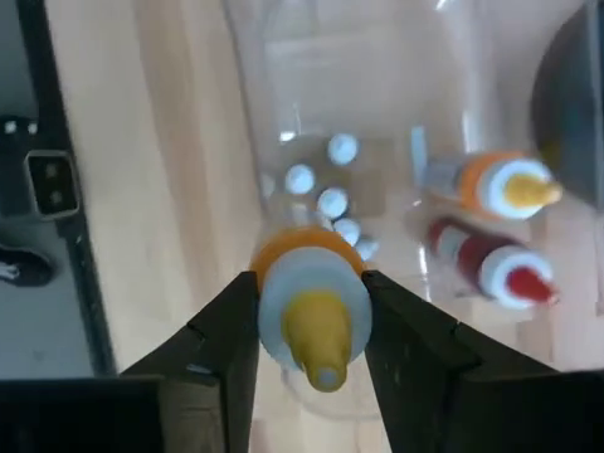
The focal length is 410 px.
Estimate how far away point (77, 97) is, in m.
0.289
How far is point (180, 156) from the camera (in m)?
0.291
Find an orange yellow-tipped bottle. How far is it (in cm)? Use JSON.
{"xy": [500, 184], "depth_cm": 18.2}
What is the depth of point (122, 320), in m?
0.315
